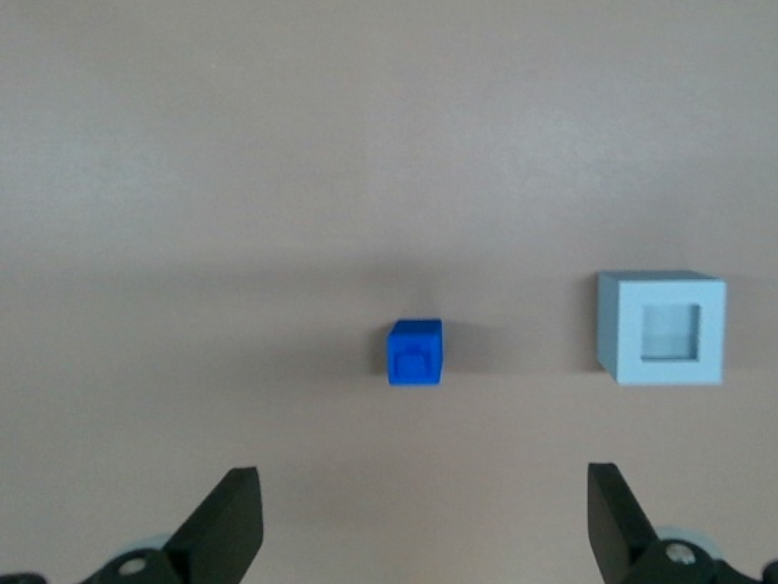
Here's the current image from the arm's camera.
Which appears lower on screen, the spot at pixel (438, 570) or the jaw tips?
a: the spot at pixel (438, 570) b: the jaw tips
a: the spot at pixel (438, 570)
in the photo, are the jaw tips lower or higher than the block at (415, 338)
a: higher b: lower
b: lower
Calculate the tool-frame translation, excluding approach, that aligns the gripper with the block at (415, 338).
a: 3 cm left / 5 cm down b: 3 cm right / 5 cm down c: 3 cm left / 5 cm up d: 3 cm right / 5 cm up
a: 3 cm left / 5 cm down
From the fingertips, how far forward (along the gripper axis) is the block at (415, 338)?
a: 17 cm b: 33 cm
b: 33 cm
